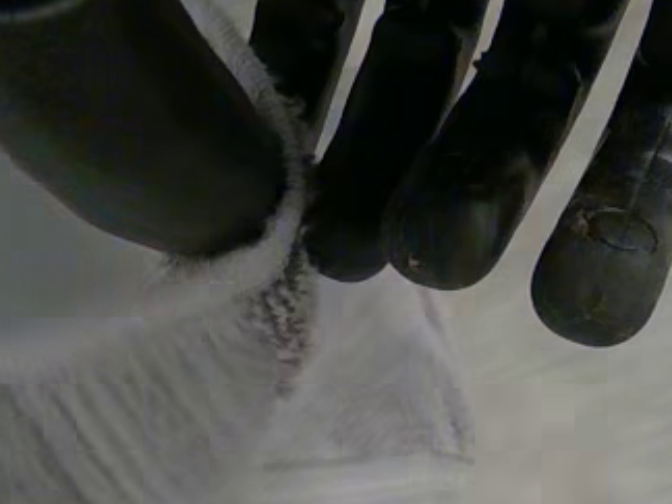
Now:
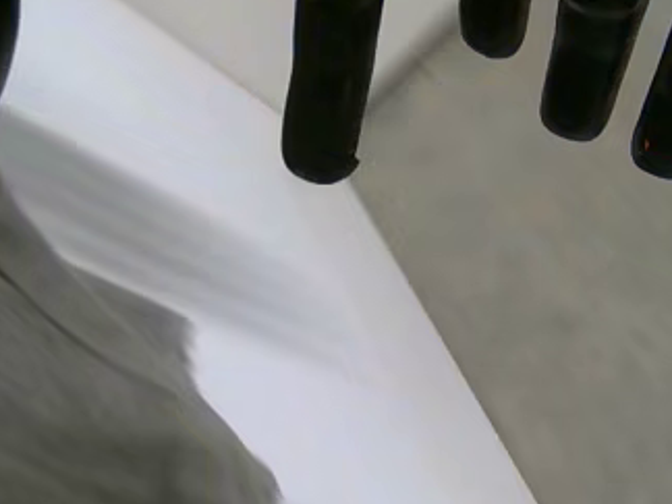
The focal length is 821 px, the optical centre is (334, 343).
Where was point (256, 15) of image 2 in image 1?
out of view
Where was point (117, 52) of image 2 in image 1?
out of view
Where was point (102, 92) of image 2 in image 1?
out of view
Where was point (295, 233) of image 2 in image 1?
out of view
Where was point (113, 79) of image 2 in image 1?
out of view
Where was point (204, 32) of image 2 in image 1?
out of view
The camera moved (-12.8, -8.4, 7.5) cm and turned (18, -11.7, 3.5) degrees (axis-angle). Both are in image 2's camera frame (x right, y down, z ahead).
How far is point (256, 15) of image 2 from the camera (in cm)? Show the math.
Same point in image 1: out of view, so can't triangulate
Depth ≈ 77.3 cm
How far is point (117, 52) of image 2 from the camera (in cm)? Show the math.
Same point in image 1: out of view, so can't triangulate
Depth ≈ 62.7 cm
